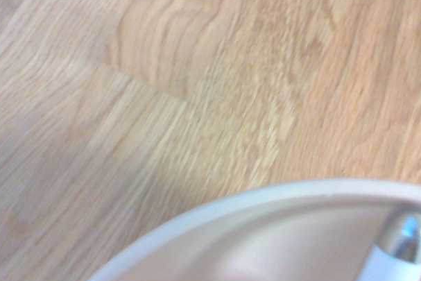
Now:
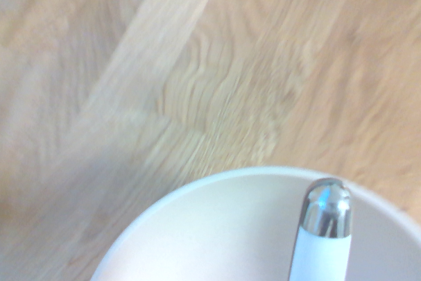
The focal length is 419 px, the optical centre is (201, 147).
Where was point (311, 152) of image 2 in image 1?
[346, 132]
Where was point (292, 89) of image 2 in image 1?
[317, 38]
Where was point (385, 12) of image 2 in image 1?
out of view
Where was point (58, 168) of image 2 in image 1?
out of view
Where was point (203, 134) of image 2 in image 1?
[183, 101]
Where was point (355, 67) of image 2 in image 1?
[408, 9]
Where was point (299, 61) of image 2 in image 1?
out of view
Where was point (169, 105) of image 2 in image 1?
[129, 54]
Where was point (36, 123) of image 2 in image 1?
out of view
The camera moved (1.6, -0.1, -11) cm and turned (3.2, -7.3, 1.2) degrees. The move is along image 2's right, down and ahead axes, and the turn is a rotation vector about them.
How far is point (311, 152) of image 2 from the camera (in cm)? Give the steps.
Match in image 1: (346, 132)
Lens distortion: small
With the camera's turn undone = (346, 132) rotated by (-3.2, 7.3, -1.2) degrees = (409, 151)
Shift in x = 409 − 311 = 98 px
Pixels from centre = 409 − 201 = 208 px
Depth = (focal length × move right − pixels from centre × move ahead) ÷ shift = (419 × 1.6 − 208 × (-11)) ÷ 98 = (670.4 − (-2288)) ÷ 98 = 2958.4 ÷ 98 = 30.2 cm
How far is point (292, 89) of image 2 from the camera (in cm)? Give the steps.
Match in image 1: (317, 38)
Lens distortion: small
With the camera's turn undone = (317, 38) rotated by (-3.2, 7.3, -1.2) degrees = (373, 55)
Shift in x = 373 − 292 = 81 px
Pixels from centre = 373 − 201 = 172 px
Depth = (focal length × move right − pixels from centre × move ahead) ÷ shift = (419 × 1.6 − 172 × (-11)) ÷ 81 = (670.4 − (-1892)) ÷ 81 = 2562.4 ÷ 81 = 31.6 cm
